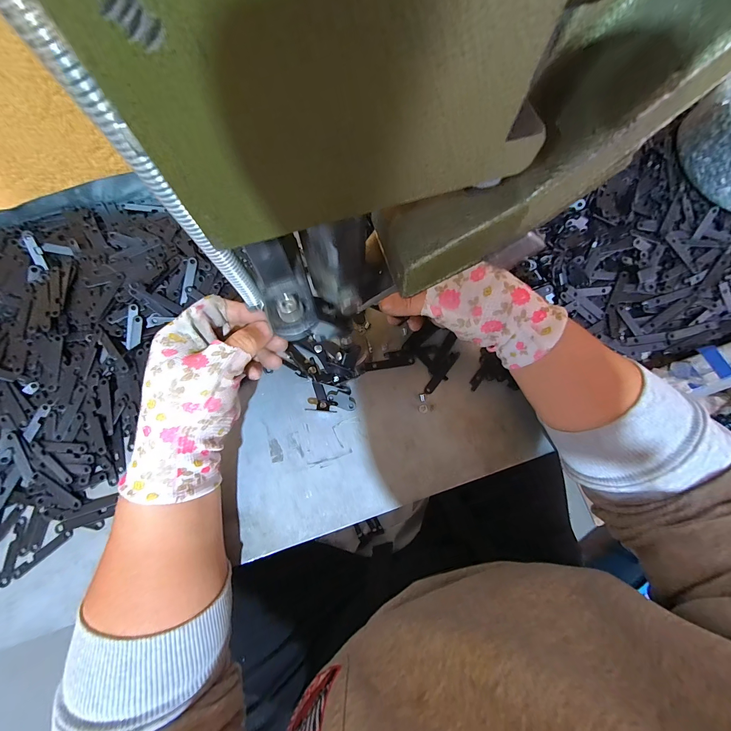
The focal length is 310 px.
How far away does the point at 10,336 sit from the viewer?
0.287 metres

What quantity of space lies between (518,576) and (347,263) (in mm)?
297

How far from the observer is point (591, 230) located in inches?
12.87

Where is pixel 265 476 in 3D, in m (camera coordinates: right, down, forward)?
(-0.090, 0.101, 0.285)

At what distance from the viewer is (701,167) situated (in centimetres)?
31.6

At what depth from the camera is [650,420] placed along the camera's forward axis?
223mm

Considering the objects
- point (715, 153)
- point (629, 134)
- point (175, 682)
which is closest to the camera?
point (629, 134)

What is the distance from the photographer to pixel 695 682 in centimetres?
15.7

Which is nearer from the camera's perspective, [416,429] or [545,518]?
[416,429]

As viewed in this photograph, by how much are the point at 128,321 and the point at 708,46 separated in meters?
0.383

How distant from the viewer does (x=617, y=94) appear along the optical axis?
86 millimetres

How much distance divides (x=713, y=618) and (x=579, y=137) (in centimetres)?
27.1

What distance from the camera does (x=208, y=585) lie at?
0.729 ft

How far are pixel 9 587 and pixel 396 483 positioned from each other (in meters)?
0.330

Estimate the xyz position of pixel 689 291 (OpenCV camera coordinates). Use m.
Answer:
(0.325, -0.074, 0.315)

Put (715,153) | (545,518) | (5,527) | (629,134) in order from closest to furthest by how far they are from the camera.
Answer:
(629,134) → (5,527) → (715,153) → (545,518)

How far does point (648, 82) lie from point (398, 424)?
254 mm

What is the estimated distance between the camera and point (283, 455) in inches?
11.46

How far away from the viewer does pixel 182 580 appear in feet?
0.690

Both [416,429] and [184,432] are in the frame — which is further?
[416,429]

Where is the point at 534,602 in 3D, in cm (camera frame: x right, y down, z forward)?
(13.0, 18.3, 24.2)

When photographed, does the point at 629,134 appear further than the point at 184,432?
No

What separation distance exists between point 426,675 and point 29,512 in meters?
0.349
